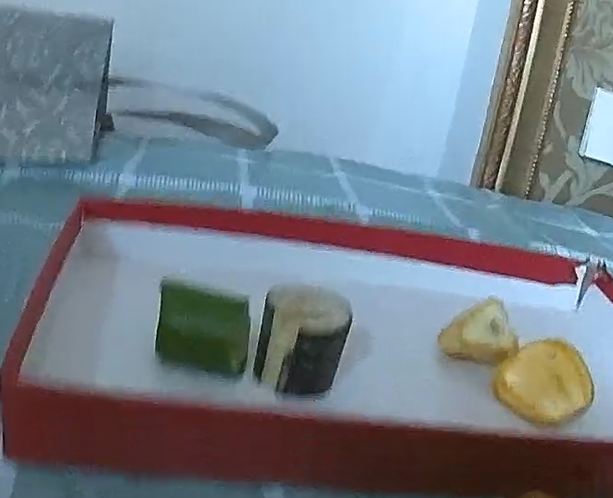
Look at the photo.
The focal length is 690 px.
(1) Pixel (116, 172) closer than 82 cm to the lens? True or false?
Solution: True.
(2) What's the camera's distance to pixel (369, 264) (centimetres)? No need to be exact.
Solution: 41 cm.
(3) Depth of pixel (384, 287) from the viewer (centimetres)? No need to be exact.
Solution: 40 cm.
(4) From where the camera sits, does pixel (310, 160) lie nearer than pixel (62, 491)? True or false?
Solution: False.
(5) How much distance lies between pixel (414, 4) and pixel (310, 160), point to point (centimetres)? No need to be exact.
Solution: 30 cm.
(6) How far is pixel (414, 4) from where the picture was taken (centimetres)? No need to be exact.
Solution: 83 cm.
